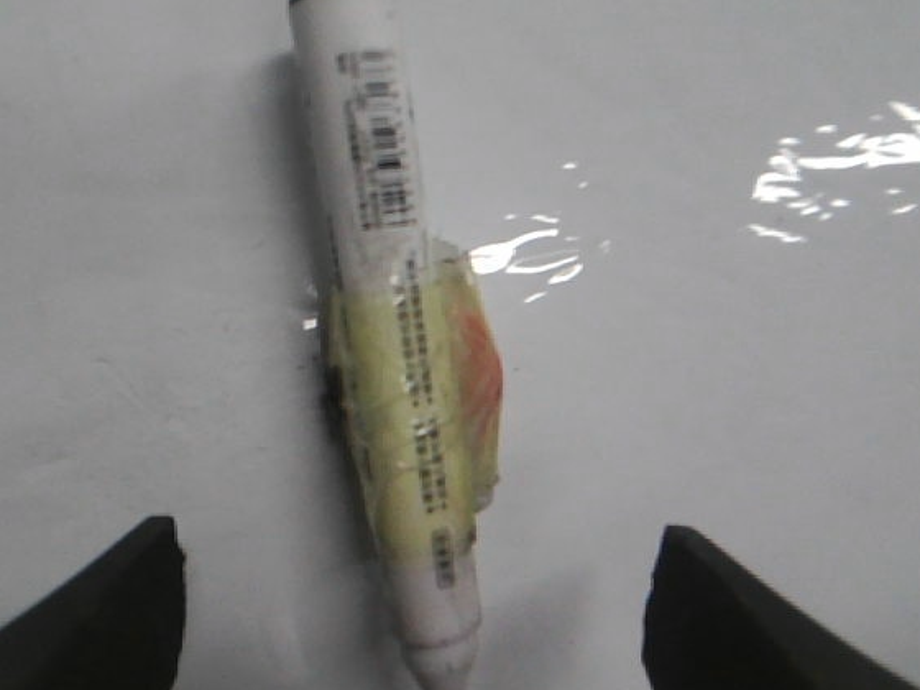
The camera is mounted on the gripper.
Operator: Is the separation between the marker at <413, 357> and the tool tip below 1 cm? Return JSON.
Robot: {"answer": false}
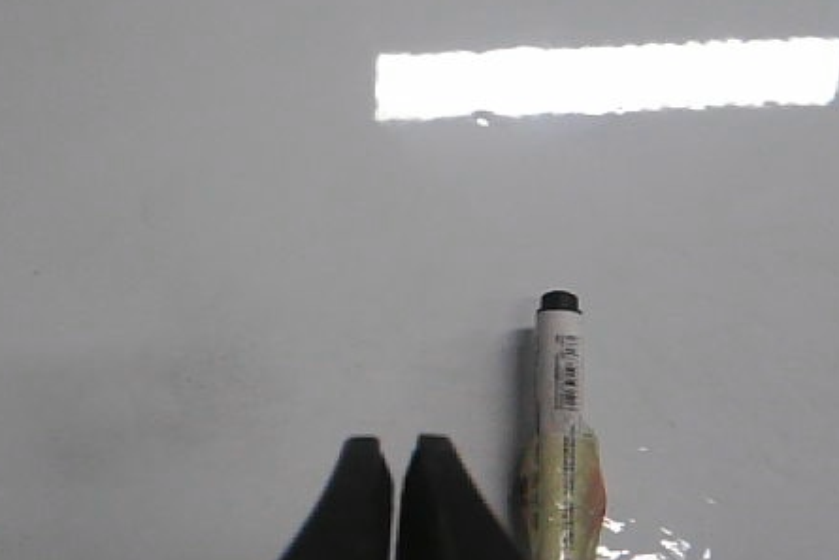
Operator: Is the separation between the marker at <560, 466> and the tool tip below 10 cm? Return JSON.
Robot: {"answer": false}
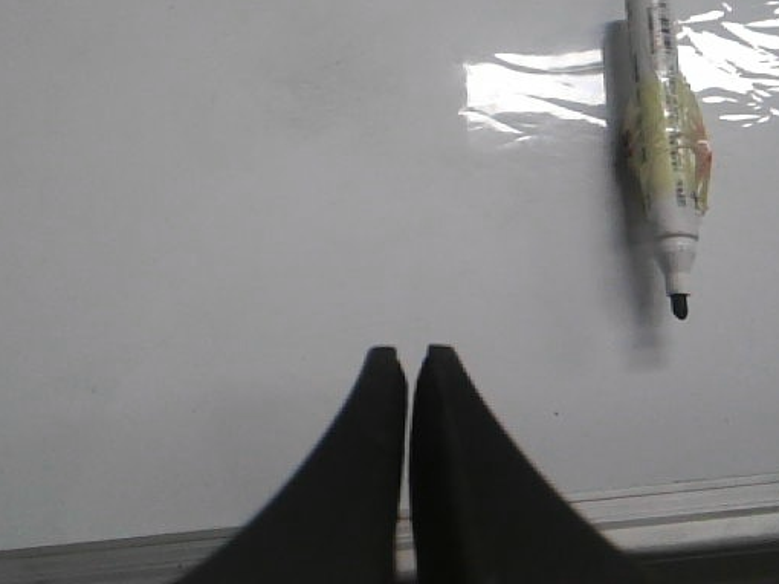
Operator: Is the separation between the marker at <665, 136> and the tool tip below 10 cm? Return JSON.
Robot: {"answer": false}
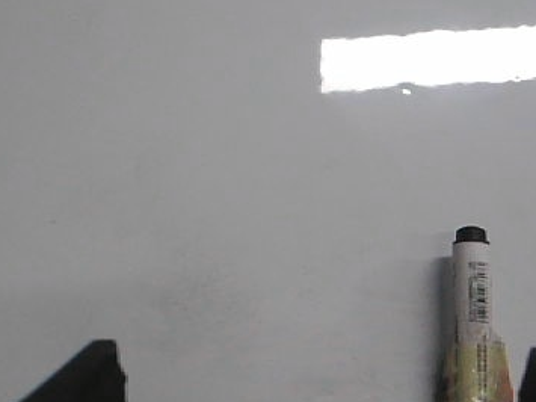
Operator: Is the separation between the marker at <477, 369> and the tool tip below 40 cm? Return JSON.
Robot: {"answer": true}
